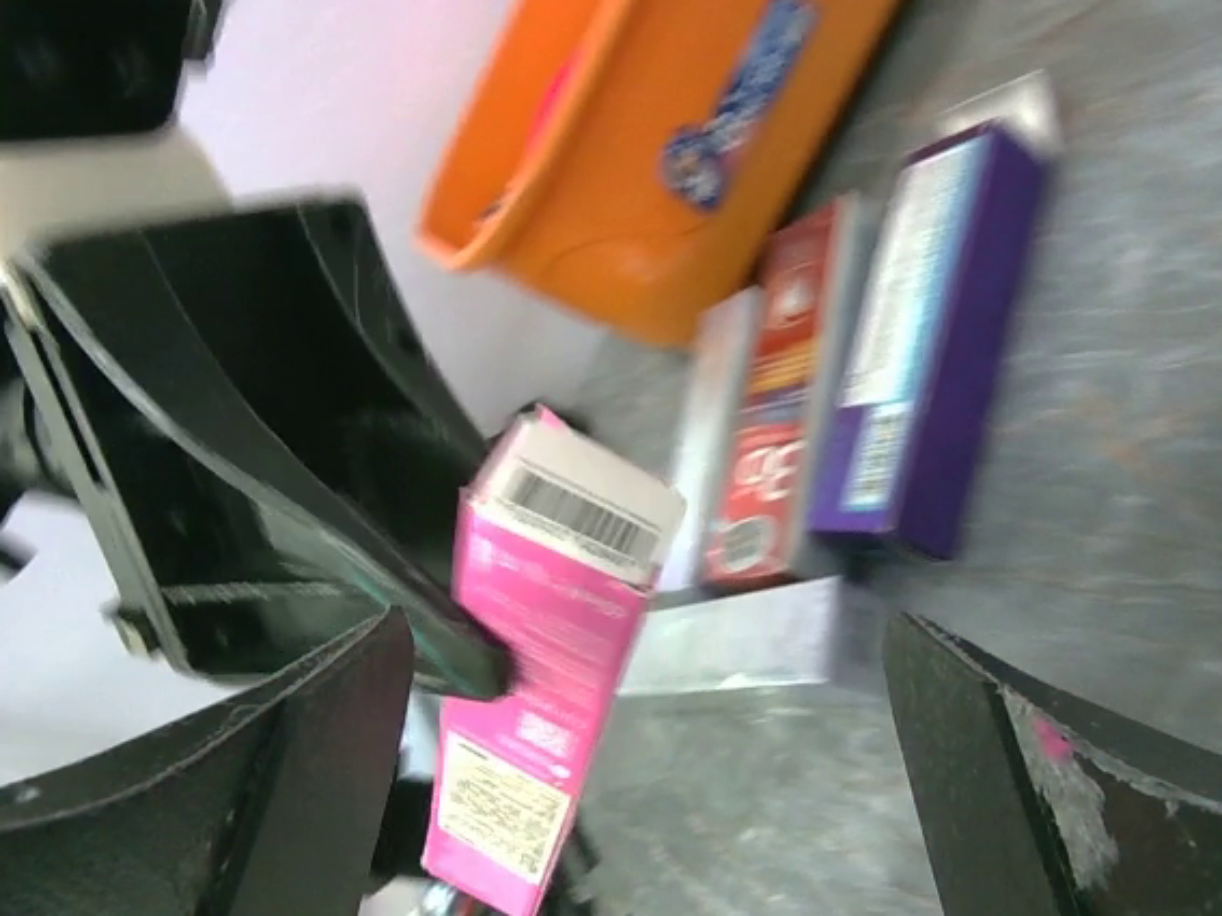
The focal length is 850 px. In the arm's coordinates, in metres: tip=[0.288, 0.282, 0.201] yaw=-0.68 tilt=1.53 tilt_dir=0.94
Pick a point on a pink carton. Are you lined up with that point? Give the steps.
Pink carton: at (565, 531)
Where the gripper would land if it went straight down: (1145, 826)
Error right in the image ≈ -0.005 m
Error up in the image ≈ 0.018 m
Image right, in the arm's axes = (cos(yaw), sin(yaw)) = (cos(-0.68), sin(-0.68)) = (0.778, -0.629)
Image up, in the arm's axes = (-sin(yaw), cos(yaw)) = (0.629, 0.778)
Move = error right × image right + error up × image up = -0.005 × (0.778, -0.629) + 0.018 × (0.629, 0.778) = (0.007, 0.017) m
Goal = tip + move = (0.288, 0.282) + (0.007, 0.017) = (0.295, 0.299) m
Length of the move = √(0.007² + 0.017²) = 0.018 m
Lined up (within 0.02 m)? 0.018 < 0.02, so yes
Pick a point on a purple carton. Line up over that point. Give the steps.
Purple carton: at (949, 266)
Where the gripper would land if it went straight down: (1145, 826)
Error right in the image ≈ 0.015 m, after correcting for the viewing angle (in raw pixels, the point is left of the landing spot)
Error up in the image ≈ 0.210 m
Image right, in the arm's axes = (cos(yaw), sin(yaw)) = (cos(-0.68), sin(-0.68)) = (0.778, -0.629)
Image up, in the arm's axes = (-sin(yaw), cos(yaw)) = (0.629, 0.778)
Move = error right × image right + error up × image up = 0.015 × (0.778, -0.629) + 0.210 × (0.629, 0.778) = (0.144, 0.154) m
Goal = tip + move = (0.288, 0.282) + (0.144, 0.154) = (0.432, 0.436) m
Length of the move = √(0.144² + 0.154²) = 0.211 m
Lined up before moving (within 0.02 m)? 0.211 ≥ 0.02, so no
